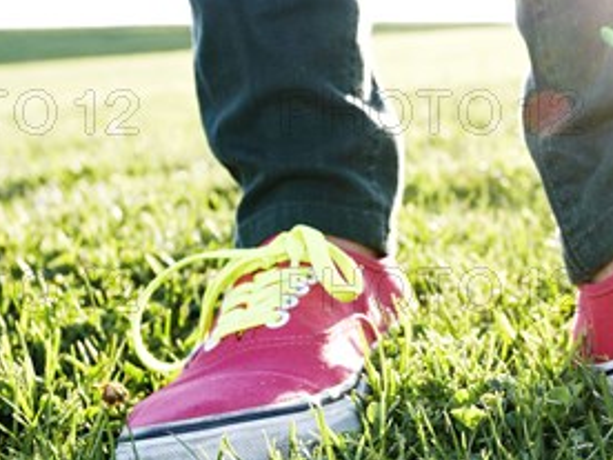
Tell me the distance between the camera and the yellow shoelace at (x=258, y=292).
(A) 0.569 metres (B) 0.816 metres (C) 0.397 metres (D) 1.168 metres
(B) 0.816 metres
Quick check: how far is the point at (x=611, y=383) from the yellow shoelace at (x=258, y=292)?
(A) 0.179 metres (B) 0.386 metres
(A) 0.179 metres
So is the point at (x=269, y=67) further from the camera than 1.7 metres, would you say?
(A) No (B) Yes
(A) No
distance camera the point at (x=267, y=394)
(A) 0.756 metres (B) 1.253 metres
(A) 0.756 metres
